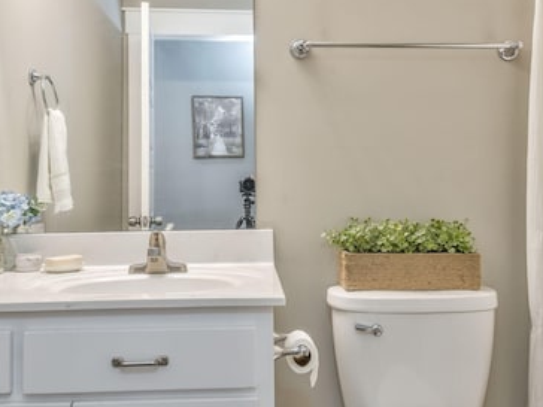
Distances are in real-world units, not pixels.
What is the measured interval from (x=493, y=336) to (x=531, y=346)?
0.11m

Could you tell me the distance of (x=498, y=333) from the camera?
73.4 inches

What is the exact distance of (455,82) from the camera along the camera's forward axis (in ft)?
6.00

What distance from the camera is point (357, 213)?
1.84 m

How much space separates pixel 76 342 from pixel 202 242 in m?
0.60

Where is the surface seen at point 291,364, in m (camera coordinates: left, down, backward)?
(-0.05, 0.38, -1.48)

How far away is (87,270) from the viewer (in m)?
1.75

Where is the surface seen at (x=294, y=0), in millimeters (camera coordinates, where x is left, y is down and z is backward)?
(-71, -617, -1809)

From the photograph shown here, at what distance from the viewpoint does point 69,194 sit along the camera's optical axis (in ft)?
5.96

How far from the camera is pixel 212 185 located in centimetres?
182

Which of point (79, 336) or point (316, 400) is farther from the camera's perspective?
point (316, 400)

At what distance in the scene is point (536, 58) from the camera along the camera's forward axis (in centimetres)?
165

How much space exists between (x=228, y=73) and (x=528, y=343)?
123 centimetres

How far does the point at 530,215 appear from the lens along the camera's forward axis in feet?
5.48

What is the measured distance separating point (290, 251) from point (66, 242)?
2.16 feet

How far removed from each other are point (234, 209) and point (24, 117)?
68cm

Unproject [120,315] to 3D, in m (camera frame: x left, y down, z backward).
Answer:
(0.31, 0.23, -1.29)

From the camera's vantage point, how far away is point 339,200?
184 centimetres

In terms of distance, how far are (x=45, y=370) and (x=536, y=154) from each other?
1.33 meters

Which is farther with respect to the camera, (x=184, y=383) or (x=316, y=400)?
(x=316, y=400)

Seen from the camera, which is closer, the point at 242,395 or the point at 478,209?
the point at 242,395
